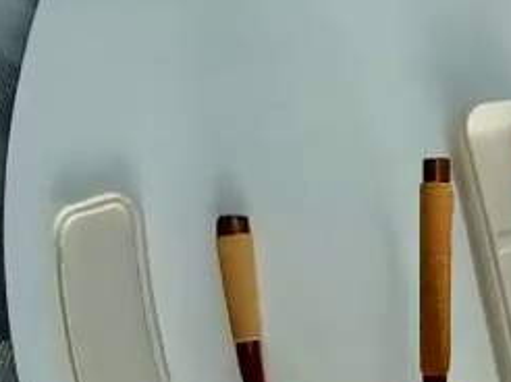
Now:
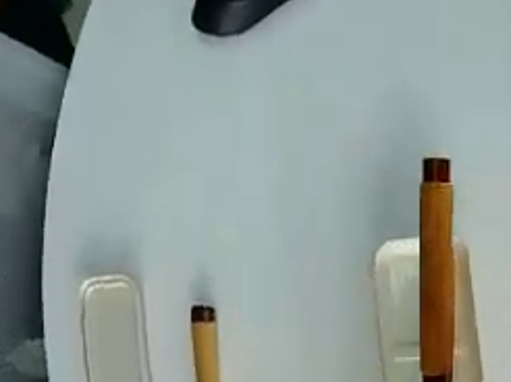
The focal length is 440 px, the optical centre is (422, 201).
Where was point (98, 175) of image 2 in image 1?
[81, 84]
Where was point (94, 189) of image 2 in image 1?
[75, 101]
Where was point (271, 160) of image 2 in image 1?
[308, 44]
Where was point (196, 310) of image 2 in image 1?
[223, 222]
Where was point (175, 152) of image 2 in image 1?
[183, 45]
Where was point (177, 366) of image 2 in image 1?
[196, 305]
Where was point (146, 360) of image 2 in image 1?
[151, 303]
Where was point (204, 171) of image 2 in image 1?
[223, 60]
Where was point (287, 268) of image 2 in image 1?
[341, 160]
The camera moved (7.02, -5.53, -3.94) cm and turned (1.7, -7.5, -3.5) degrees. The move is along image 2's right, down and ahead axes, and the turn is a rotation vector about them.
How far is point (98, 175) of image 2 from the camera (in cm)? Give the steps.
Match in image 1: (81, 84)
Lens distortion: too large to triangulate
Depth ≈ 26.0 cm
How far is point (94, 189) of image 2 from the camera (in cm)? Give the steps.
Match in image 1: (75, 101)
Lens distortion: too large to triangulate
Depth ≈ 25.7 cm
